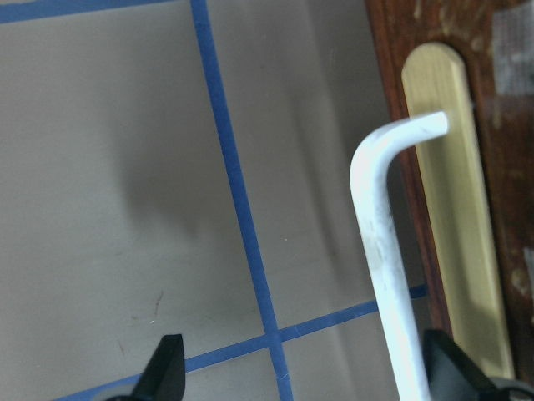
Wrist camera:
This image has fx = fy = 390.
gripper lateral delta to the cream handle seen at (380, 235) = 30 millimeters to the right
